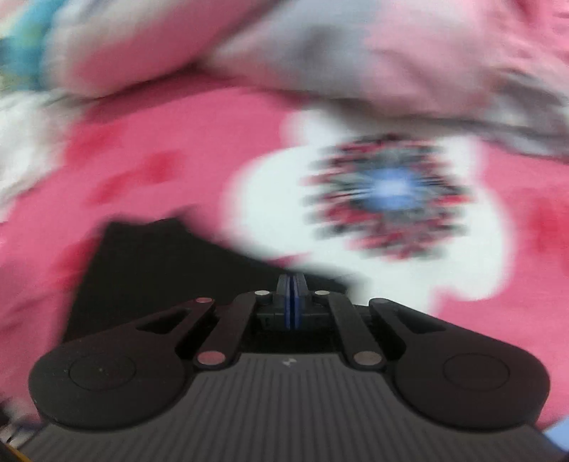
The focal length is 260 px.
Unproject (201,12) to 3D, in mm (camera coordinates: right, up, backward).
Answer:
(-86, 214, -204)

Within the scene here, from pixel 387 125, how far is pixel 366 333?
0.718ft

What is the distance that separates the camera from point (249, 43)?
0.231 metres

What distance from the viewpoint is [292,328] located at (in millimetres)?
91

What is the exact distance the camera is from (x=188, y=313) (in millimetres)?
79

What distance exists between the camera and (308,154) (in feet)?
0.745

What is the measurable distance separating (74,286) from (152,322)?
0.206 m

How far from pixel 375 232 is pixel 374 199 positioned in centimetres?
2.8

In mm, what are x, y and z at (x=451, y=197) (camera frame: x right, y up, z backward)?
(137, 18, -186)

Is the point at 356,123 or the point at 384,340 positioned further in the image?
the point at 356,123

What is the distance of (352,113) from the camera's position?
0.245m

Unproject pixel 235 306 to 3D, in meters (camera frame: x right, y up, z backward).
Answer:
(-0.016, -0.030, -0.085)

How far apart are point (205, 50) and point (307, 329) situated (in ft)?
1.049

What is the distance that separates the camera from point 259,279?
177 mm

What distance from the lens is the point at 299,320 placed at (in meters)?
0.090

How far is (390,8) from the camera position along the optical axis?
0.145 metres

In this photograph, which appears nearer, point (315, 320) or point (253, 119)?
point (315, 320)

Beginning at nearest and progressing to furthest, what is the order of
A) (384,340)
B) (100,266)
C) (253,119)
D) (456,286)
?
1. (384,340)
2. (456,286)
3. (100,266)
4. (253,119)

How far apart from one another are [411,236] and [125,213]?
25.3cm

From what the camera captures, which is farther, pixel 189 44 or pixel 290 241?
pixel 189 44

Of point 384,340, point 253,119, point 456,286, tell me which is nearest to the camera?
point 384,340

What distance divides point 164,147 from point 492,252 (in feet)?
1.083

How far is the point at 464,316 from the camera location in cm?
14.1
